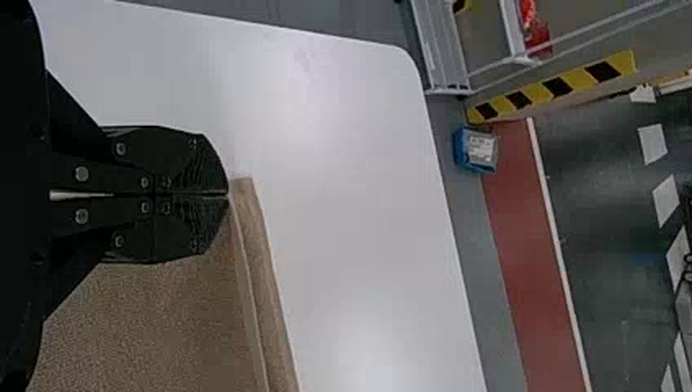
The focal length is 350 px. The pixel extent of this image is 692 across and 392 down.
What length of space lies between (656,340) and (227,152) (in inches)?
215.08

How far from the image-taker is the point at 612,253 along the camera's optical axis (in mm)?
3513

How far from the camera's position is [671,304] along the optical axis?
467.6 centimetres

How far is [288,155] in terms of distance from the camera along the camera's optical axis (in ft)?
1.067

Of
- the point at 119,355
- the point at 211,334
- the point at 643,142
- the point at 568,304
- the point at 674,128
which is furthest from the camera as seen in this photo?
the point at 674,128

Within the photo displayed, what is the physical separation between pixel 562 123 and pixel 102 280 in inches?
143.41

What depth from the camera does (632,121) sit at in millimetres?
4868

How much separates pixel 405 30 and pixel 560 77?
0.795 m

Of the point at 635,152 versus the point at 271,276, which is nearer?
the point at 271,276

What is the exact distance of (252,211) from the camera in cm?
28.8

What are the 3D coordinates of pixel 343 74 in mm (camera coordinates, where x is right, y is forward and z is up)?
(-3, 384, 131)

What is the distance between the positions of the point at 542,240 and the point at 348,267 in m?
2.632

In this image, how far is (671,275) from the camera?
16.372 feet

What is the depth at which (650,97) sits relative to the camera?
596.6 centimetres

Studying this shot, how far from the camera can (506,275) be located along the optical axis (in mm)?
2172

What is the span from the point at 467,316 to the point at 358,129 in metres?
0.285

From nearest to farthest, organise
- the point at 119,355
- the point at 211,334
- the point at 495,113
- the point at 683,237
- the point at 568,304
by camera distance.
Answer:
the point at 119,355 < the point at 211,334 < the point at 495,113 < the point at 568,304 < the point at 683,237

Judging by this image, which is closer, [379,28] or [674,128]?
[379,28]

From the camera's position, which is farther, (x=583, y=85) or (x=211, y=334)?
(x=583, y=85)

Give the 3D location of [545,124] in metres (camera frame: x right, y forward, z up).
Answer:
(1.645, 2.892, 0.574)

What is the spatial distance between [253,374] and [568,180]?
11.274 ft

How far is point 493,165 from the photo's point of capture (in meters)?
1.975

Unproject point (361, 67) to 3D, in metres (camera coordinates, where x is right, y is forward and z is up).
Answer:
(0.018, 0.404, 0.145)
